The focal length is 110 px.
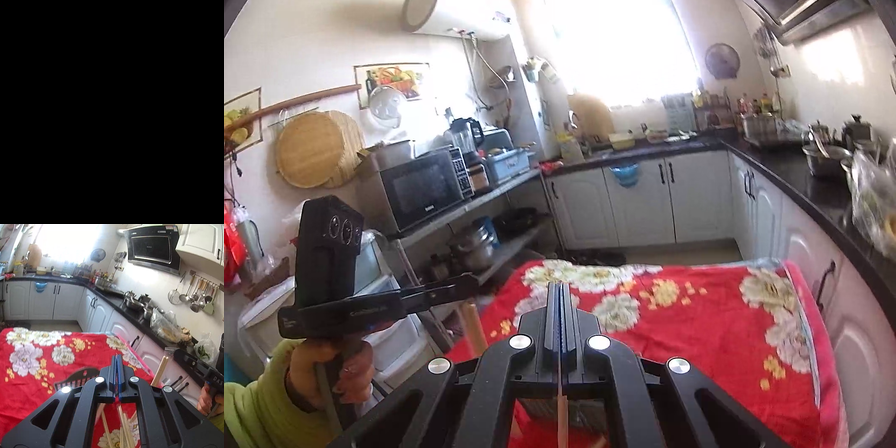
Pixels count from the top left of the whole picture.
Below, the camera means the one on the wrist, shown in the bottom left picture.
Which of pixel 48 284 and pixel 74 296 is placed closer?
pixel 48 284

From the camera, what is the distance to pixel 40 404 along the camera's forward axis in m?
0.226

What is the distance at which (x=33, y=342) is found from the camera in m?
0.399

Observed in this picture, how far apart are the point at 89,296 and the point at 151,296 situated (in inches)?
31.63

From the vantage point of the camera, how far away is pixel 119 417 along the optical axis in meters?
0.295

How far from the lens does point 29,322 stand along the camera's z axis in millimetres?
1270

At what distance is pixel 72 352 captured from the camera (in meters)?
0.471

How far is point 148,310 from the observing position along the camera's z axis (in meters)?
0.772

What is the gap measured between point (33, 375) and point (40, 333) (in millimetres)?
251

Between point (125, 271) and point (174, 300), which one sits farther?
point (125, 271)

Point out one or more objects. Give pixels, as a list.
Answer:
- red floral worktop [28,387]

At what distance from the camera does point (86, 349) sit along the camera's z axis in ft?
1.730

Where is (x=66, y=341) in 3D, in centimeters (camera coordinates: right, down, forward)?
(-22.8, 2.8, 50.4)

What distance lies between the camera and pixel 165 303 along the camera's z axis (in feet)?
3.469

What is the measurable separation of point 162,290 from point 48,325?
168.1 centimetres

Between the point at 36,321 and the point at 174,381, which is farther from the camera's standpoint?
the point at 36,321

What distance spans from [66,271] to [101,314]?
125.5 centimetres

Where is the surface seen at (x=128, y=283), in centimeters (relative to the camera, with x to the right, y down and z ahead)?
(24.7, -80.8, 149.9)
